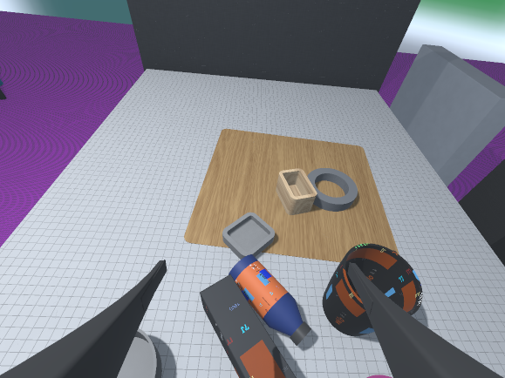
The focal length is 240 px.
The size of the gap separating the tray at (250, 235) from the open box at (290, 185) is 63 mm.
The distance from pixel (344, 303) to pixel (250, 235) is 199 mm.
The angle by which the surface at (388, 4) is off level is 90 degrees.
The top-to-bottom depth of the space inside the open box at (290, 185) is 42 mm.
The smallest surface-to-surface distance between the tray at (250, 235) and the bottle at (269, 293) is 8 mm.
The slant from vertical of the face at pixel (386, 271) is 2 degrees.
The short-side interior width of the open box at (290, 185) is 41 mm.
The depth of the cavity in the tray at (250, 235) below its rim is 12 mm.
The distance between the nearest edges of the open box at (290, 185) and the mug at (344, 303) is 148 mm.
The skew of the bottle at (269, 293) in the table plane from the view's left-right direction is 48 degrees.
